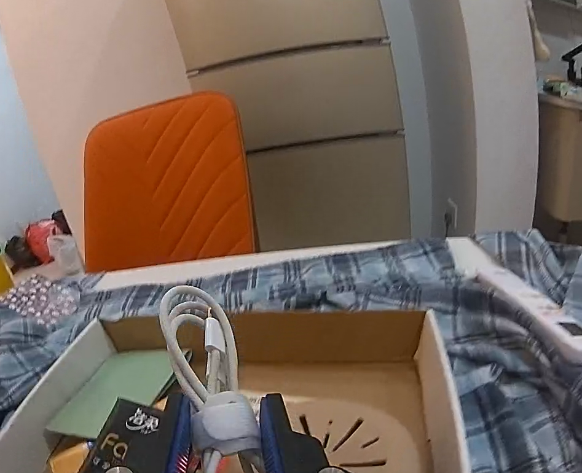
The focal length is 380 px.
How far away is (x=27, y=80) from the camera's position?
130.1cm

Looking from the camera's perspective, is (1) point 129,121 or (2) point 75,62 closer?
(1) point 129,121

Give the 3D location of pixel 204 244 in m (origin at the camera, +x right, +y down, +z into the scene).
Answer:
(-0.130, 0.012, 0.565)

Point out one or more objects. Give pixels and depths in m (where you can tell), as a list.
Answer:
- blue plaid shirt (563, 384)
- coiled white cable (219, 384)
- open cardboard box (440, 378): 0.171 m
- white remote (539, 317): 0.208 m
- green card (118, 384): 0.214 m

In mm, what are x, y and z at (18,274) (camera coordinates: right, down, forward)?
(-2062, 215, 2336)

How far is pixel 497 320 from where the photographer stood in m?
0.229

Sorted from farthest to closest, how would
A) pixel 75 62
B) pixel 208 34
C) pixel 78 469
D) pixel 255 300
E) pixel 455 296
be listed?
pixel 75 62 > pixel 208 34 > pixel 255 300 > pixel 455 296 > pixel 78 469

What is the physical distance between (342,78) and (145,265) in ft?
2.118

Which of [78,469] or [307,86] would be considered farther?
[307,86]

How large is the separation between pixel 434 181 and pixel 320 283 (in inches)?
52.66

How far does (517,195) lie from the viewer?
1.059m

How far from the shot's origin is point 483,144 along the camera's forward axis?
100.4 cm

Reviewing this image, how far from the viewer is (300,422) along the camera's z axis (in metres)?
0.151

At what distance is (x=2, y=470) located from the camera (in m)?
0.135

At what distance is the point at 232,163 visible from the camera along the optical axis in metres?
0.519

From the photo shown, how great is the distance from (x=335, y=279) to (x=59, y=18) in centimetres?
164.9

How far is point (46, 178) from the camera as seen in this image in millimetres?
2776

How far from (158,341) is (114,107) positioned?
1.444m
